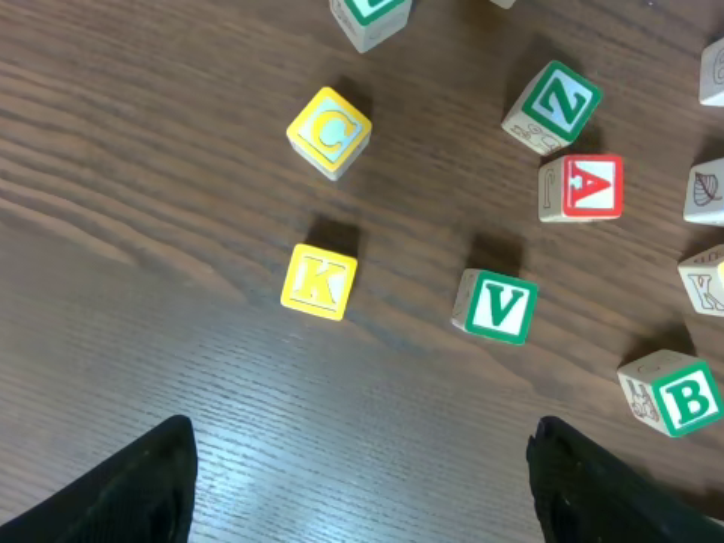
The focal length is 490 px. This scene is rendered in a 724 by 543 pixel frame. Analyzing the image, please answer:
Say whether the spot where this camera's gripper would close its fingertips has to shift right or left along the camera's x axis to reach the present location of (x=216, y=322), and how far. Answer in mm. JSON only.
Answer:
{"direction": "left", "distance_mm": 75}

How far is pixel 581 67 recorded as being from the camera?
10.25 inches

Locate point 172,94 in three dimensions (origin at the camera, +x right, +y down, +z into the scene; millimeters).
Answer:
(-99, -93, 255)

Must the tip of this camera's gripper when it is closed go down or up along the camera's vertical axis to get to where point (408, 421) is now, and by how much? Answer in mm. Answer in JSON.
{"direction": "down", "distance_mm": 46}

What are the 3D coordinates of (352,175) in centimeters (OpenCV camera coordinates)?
(-0.5, -5.0, 25.8)

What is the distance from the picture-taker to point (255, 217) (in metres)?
0.257

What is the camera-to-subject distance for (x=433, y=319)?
26.1cm

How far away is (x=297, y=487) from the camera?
260 mm

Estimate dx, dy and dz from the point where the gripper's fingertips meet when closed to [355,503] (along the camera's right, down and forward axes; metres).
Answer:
(-0.002, 0.090, 0.166)

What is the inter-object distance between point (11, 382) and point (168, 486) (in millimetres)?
231

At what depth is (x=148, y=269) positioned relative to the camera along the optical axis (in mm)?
256

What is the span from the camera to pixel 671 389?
0.234m

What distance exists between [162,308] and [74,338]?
49 millimetres

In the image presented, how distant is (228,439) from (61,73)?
8.31 inches

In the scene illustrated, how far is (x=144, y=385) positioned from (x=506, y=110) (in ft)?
0.788

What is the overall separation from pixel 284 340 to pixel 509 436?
0.131 metres

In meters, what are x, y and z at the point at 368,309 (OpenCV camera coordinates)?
(0.004, 0.020, 0.259)

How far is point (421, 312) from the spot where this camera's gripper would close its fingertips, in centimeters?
16.9

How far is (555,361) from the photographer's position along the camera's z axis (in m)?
0.263

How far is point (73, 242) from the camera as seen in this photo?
254mm

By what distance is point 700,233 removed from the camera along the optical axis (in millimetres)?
264

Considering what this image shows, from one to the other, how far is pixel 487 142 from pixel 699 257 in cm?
12.7
